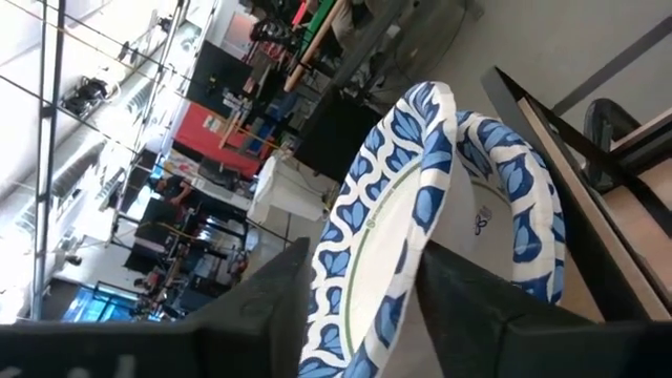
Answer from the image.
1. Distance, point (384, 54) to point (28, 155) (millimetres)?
About 4053 millimetres.
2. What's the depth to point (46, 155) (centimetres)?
About 354.7 centimetres.
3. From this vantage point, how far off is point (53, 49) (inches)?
About 130.1 inches.
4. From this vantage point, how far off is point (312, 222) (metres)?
About 3.363 metres.
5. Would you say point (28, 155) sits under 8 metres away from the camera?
Yep.
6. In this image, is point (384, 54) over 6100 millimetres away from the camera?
Nope.
